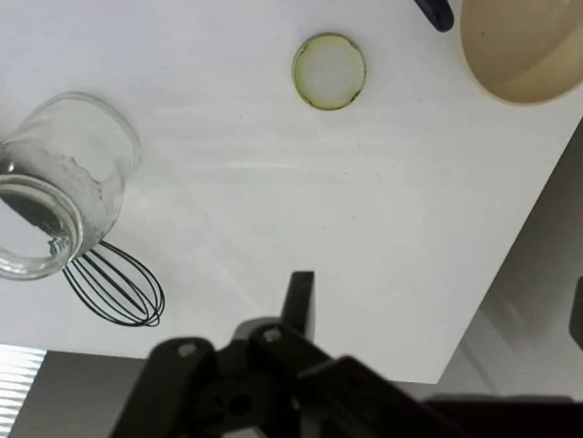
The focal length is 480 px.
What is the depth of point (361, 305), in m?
0.57
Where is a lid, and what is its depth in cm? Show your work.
Position in the image: (328, 72)
Edges: (328, 32), (328, 110)
Size in pixels = 110 - 32 = 78 px
True size ≈ 6.7 cm
Distance = focal length * true size / size in pixels = 480 * 6.7 / 78 = 41.2 cm
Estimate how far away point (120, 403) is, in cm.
94.3
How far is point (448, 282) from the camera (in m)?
0.59
